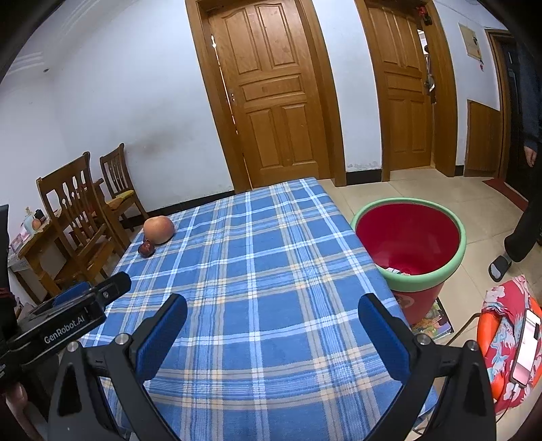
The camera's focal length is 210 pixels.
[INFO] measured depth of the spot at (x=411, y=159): 1.77 metres.
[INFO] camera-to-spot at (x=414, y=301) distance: 0.31 metres.
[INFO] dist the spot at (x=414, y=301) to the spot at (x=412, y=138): 2.14 metres.
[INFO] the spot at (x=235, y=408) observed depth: 0.16 metres.
